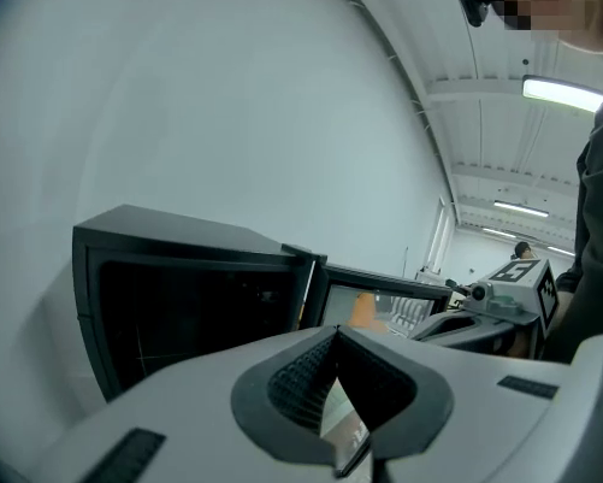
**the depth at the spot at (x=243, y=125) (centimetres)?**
66.1 centimetres

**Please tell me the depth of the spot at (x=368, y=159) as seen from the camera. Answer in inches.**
47.2 inches

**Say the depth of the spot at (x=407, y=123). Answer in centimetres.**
143.7 centimetres

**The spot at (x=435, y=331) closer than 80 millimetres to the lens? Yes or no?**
no

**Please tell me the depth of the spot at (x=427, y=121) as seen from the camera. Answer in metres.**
1.694 metres

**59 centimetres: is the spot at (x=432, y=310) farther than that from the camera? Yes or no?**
no

